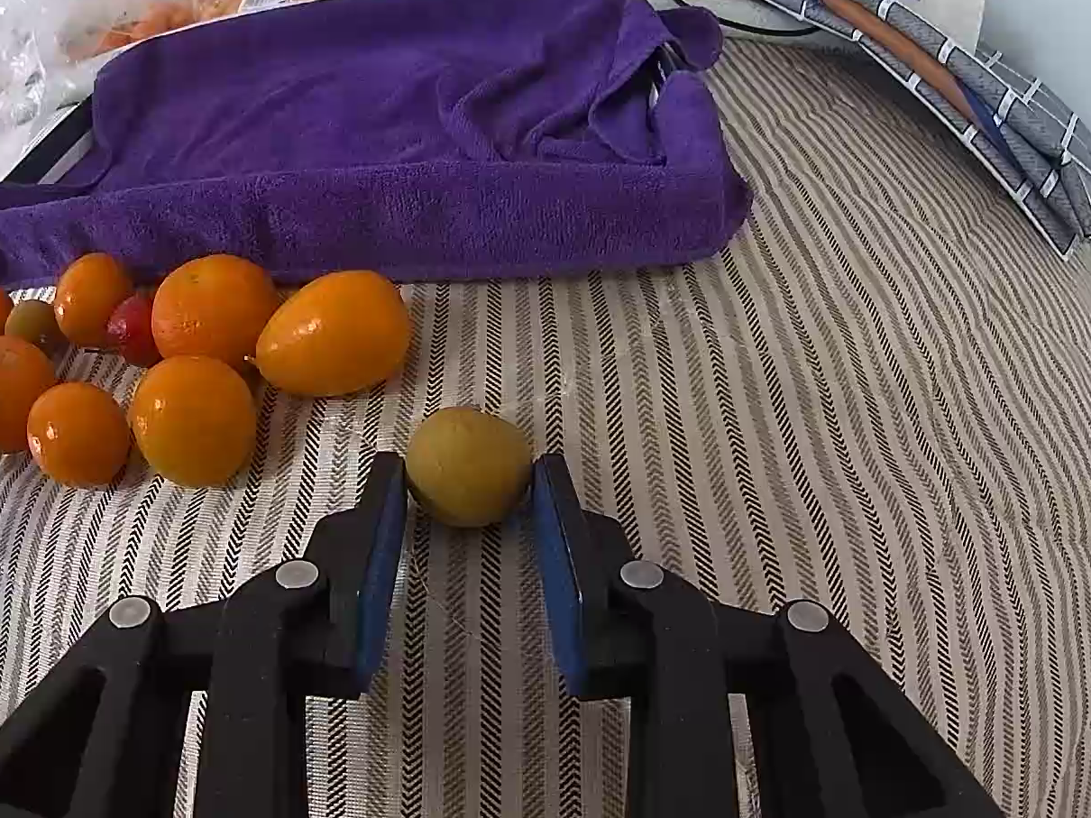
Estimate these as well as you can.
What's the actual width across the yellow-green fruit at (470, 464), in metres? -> 0.03 metres
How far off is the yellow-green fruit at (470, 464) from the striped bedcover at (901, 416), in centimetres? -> 13 centimetres
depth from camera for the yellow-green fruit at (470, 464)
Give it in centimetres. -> 11 centimetres
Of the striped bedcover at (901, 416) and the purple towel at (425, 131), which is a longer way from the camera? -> The purple towel
